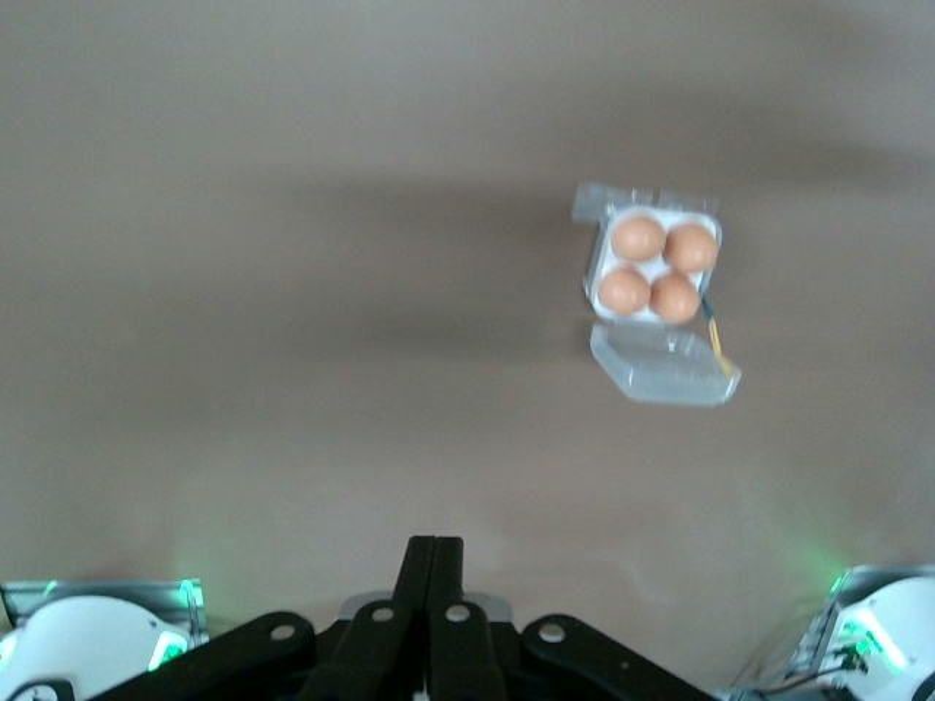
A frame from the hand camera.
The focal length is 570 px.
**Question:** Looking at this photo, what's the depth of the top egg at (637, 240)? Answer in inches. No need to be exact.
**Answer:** ~18 in

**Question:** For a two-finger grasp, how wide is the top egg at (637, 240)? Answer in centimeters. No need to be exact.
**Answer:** ~4 cm

